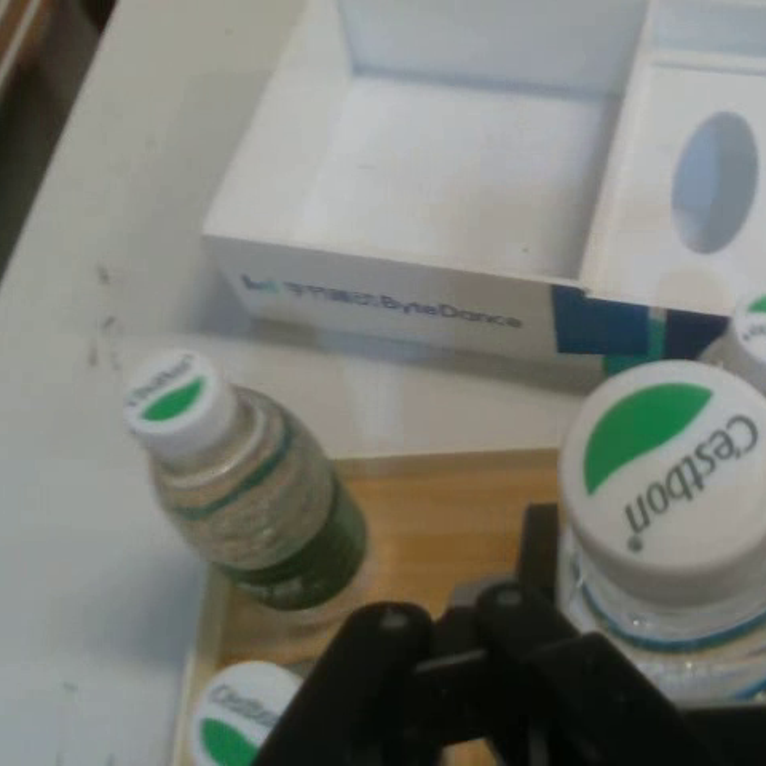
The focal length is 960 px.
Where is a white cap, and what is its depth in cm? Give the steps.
Position in the image: (677, 458)
Edges: (677, 363), (677, 605)
Apparent size = 605 - 363 = 242 px
Real size ≈ 3.7 cm
Distance = focal length × real size / apparent size = 960 × 3.7 / 242 = 14.7 cm
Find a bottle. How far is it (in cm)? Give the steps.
Position in the image: (248, 487)
Edges: (183, 535), (297, 421)
Apparent size = √((297 - 183)² + (535 - 421)²) = 161 px
Real size ≈ 5.8 cm
Distance = focal length × real size / apparent size = 960 × 5.8 / 161 = 34.6 cm
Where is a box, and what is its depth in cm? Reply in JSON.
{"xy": [532, 179], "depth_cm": 57.6}
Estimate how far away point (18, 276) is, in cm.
58.3
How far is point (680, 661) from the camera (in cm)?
14.8
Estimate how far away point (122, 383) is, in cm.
54.0
